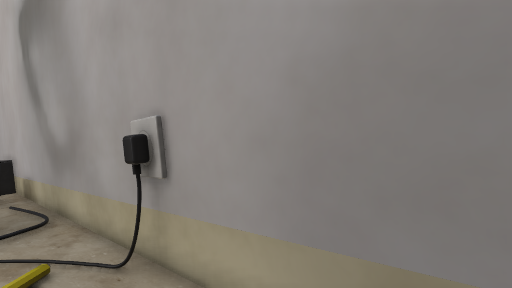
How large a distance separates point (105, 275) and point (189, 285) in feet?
0.455

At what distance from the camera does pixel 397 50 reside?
194mm

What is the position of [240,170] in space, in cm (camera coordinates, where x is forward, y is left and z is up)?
(31.1, 1.5, -2.6)

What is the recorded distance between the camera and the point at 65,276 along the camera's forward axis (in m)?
0.447

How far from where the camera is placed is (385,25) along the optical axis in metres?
0.198

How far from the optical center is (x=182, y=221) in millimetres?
402

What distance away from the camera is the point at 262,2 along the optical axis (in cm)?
27.0

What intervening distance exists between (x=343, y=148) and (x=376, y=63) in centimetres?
6.2

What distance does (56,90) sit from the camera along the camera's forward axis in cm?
79.9

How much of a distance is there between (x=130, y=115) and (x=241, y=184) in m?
0.265

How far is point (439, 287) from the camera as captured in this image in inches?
7.44

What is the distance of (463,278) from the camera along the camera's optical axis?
180mm

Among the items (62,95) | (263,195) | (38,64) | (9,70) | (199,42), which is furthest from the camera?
(9,70)

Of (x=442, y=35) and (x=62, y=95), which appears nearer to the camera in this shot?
(x=442, y=35)

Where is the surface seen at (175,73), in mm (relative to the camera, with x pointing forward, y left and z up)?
(382, 97, 85)

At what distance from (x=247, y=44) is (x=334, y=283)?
0.703ft

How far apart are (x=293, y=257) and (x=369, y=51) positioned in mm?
176

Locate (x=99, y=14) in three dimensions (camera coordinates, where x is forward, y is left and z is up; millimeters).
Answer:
(542, 269, 222)

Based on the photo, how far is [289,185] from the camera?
0.877 ft

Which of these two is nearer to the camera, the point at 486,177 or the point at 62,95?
the point at 486,177

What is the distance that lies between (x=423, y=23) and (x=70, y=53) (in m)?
0.718

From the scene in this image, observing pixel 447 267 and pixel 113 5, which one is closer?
pixel 447 267

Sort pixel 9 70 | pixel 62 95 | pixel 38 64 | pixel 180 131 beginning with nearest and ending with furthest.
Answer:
1. pixel 180 131
2. pixel 62 95
3. pixel 38 64
4. pixel 9 70
